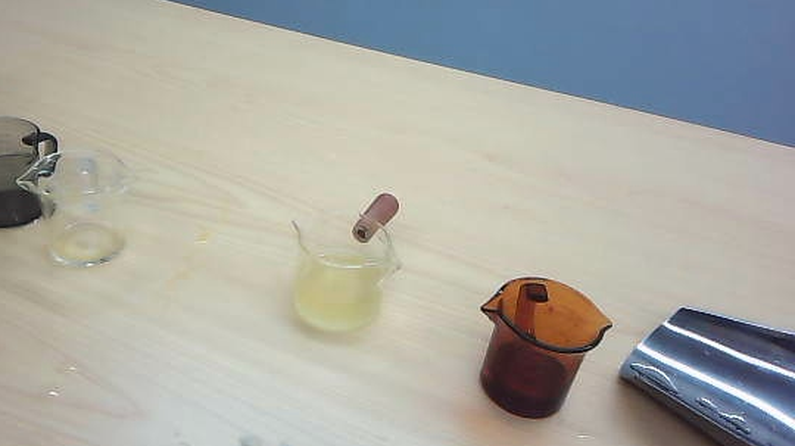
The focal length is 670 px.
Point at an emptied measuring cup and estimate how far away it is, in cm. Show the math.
Pixel: (548, 323)
Edges: (494, 399), (565, 285)
Size in pixels = sqrt((565 - 494)^2 + (399 - 285)^2) = 134 px
Actual size: about 7.8 cm
Distance = focal length * actual size / size in pixels = 670 * 7.8 / 134 = 39.0 cm
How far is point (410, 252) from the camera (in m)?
0.504
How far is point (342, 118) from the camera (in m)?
0.670
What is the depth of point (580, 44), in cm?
73.4
